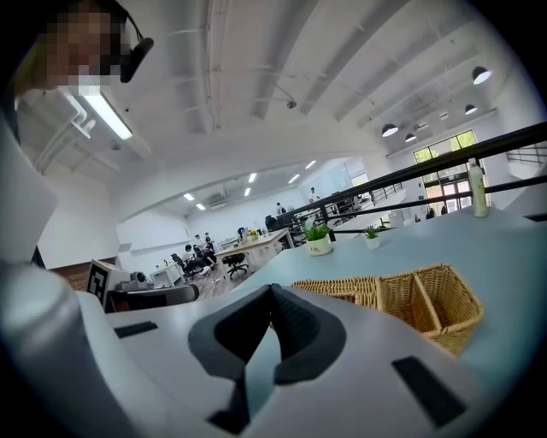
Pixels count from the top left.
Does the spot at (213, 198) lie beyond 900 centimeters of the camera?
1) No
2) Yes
1
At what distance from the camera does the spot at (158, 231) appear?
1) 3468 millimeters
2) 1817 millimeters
1
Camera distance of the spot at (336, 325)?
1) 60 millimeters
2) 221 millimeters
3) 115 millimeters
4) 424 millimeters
1
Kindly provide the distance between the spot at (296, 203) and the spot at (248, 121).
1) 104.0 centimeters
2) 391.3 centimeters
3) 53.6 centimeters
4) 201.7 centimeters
2
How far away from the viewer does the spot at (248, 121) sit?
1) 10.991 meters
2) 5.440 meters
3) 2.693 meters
3
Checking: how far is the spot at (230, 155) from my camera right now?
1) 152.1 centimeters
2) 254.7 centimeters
2
